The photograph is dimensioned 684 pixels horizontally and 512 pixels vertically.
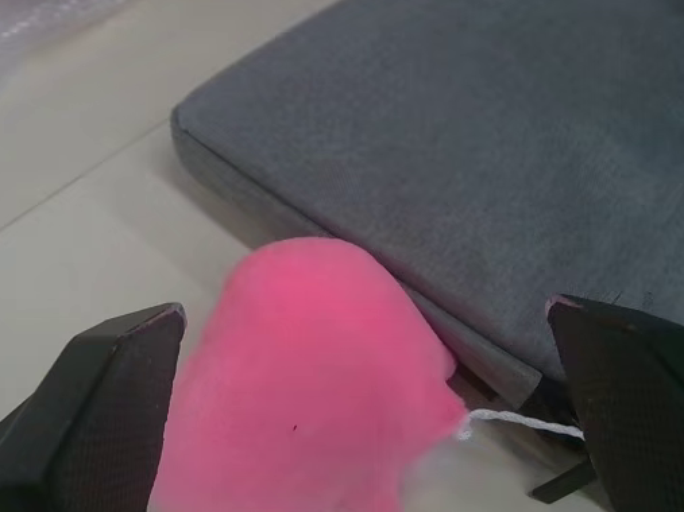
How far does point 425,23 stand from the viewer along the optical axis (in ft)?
0.910

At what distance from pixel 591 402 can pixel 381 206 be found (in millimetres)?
130

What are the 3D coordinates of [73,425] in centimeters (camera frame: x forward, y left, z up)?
(5.9, 3.1, -1.9)

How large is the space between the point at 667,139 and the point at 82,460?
0.240m

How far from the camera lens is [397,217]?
20.4cm

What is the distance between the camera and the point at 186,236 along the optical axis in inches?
9.68

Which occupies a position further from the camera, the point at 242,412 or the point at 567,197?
the point at 567,197

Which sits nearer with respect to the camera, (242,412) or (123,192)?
(242,412)

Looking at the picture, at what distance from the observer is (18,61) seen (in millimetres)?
297

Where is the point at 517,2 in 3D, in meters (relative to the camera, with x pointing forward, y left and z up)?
(0.288, -0.093, 0.135)

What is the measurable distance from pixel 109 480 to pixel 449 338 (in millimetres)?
136

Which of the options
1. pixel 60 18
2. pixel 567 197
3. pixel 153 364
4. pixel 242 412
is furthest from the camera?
pixel 60 18

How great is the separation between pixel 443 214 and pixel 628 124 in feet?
0.310

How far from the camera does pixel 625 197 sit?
202 mm

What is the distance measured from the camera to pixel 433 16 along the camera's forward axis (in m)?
0.280

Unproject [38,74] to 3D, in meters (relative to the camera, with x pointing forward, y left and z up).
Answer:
(0.304, 0.178, 0.106)

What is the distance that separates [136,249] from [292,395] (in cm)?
12.9

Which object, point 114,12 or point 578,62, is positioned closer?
point 578,62

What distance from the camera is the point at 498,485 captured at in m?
0.178

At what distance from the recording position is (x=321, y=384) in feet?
0.497

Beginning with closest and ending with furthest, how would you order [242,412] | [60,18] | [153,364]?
[153,364] → [242,412] → [60,18]

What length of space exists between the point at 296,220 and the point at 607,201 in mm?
118

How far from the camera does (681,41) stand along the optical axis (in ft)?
0.861
